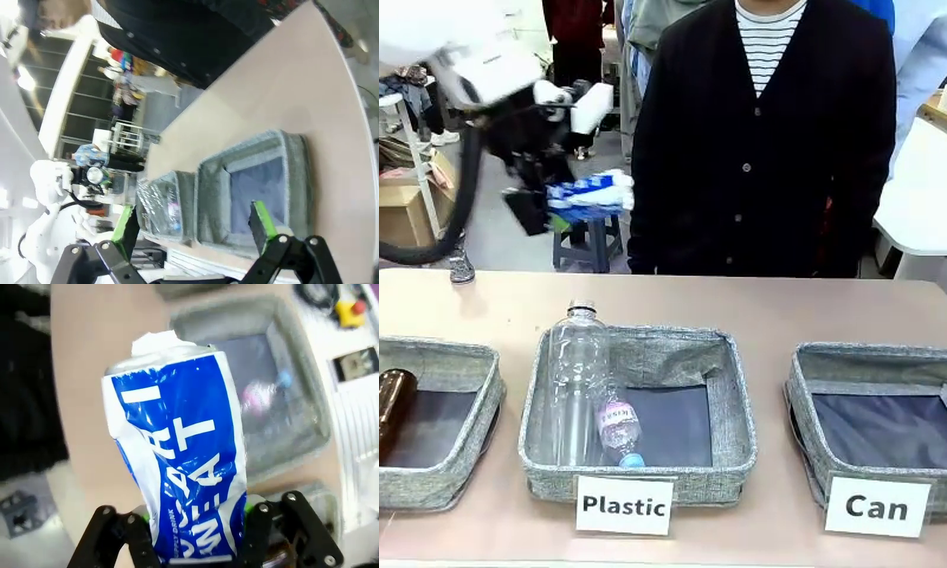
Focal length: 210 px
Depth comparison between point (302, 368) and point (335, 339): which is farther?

Point (335, 339).

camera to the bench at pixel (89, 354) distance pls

17.4 inches.

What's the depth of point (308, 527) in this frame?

3.3 inches.

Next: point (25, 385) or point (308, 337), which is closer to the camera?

Point (25, 385).

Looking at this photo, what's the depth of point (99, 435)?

17.6 inches.

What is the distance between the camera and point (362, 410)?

19.3 inches.

